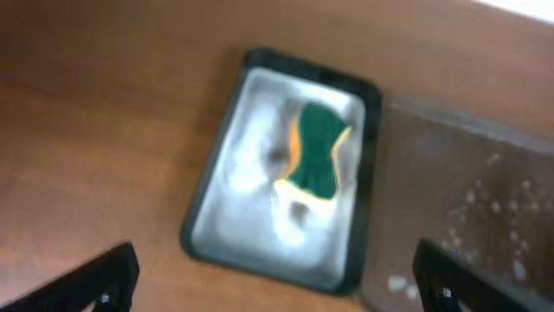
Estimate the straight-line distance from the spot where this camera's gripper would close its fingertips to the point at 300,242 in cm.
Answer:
23.1

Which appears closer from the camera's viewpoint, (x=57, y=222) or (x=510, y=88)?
(x=57, y=222)

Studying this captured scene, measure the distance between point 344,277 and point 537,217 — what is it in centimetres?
30.0

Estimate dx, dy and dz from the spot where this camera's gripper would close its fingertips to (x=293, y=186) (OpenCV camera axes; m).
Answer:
(0.017, -0.001, 0.217)

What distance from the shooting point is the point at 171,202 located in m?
0.312

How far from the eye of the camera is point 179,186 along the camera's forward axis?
0.320m

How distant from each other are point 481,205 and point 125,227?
0.444 metres

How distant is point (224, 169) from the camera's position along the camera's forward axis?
33.3 cm

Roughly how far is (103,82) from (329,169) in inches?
11.83

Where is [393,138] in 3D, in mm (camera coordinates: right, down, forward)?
(161, -26, 392)

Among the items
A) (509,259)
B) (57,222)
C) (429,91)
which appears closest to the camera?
(57,222)

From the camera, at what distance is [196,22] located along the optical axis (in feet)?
1.353

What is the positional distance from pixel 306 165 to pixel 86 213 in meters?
0.241

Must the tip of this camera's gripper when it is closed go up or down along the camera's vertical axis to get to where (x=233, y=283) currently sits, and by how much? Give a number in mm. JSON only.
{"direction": "down", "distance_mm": 99}

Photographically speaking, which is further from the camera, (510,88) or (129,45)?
(510,88)

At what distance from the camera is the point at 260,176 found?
33.7 cm

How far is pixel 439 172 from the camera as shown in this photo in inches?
15.14

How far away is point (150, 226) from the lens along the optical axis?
0.981 ft

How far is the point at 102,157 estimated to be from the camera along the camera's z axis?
31.7 centimetres

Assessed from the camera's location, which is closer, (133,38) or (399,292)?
(399,292)

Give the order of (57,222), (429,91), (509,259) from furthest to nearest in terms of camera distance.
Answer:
(429,91) > (509,259) > (57,222)

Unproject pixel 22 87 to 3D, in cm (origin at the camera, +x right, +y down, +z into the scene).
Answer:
(-30.6, -8.3, 33.2)

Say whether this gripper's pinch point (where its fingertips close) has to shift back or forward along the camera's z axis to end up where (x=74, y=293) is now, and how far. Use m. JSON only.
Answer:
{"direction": "back", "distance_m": 0.029}

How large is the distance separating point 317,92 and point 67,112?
31.3 cm

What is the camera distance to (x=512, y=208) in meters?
0.383

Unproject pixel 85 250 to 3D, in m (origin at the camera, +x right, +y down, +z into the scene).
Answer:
(-0.195, 0.095, 0.280)

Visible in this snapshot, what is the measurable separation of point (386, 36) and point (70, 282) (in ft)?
1.710
